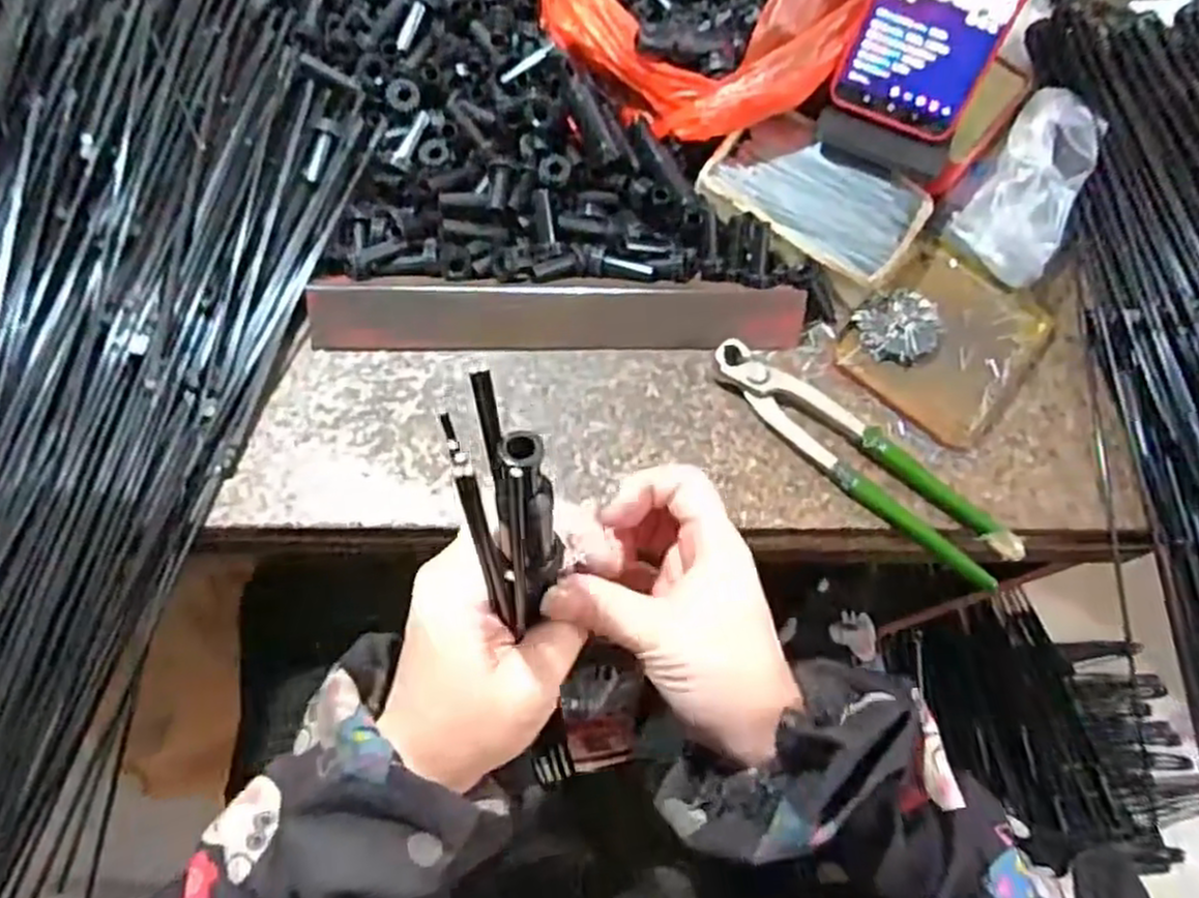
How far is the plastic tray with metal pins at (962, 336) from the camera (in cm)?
48.9
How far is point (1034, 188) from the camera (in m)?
0.480
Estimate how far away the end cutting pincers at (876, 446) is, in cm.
44.9
